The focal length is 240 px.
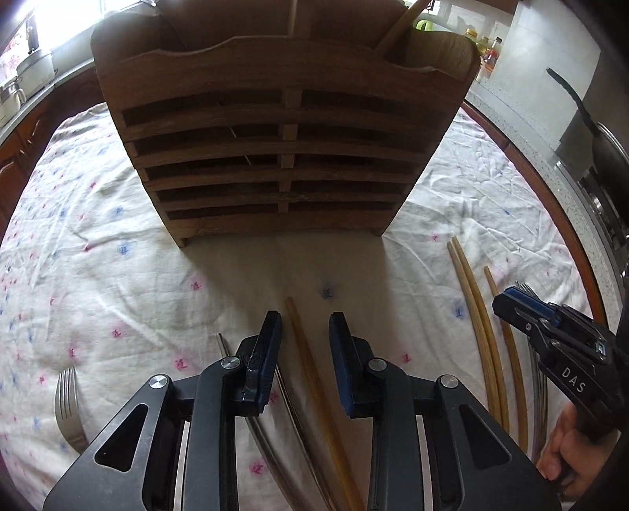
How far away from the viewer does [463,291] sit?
0.488ft

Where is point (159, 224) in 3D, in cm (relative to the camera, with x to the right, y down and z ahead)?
(-9.9, -2.3, 14.6)

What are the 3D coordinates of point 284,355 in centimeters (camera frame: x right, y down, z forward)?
(-0.9, 5.0, 11.7)

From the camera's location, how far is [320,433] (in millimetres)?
98

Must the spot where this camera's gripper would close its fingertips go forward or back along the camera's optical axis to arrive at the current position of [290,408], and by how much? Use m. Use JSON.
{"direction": "back", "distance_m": 0.027}

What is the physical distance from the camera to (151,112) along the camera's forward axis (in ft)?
0.212

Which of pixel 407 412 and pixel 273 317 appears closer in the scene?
pixel 407 412

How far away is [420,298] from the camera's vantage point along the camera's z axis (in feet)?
0.467

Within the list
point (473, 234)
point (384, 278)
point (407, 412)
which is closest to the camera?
point (407, 412)

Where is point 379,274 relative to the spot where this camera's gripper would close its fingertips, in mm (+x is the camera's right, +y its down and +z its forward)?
(49, -25, 17)

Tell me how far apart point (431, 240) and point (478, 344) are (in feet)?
0.286

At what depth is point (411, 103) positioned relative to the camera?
77 mm

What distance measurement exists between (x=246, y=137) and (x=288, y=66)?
0.113ft

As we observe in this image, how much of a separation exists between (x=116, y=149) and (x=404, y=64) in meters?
0.273

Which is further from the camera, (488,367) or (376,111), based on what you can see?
(488,367)

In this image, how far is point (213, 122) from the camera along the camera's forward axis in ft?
0.248

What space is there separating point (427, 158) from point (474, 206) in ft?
0.484

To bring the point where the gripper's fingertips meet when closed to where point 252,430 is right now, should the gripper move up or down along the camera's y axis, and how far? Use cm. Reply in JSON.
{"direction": "down", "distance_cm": 4.9}

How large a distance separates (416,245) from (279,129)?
12.7cm

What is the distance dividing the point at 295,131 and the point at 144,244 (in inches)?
4.76

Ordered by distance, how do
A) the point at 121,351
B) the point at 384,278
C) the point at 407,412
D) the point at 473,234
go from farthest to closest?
1. the point at 473,234
2. the point at 384,278
3. the point at 121,351
4. the point at 407,412

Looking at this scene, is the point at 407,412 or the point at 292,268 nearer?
the point at 407,412

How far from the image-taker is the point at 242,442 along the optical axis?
0.091 m

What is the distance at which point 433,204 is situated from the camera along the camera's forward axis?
0.617 feet

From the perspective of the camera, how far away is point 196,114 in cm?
7.1

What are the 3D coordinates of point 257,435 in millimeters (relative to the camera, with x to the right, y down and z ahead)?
(-22, 87, 94)

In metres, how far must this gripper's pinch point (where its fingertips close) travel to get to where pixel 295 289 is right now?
0.019
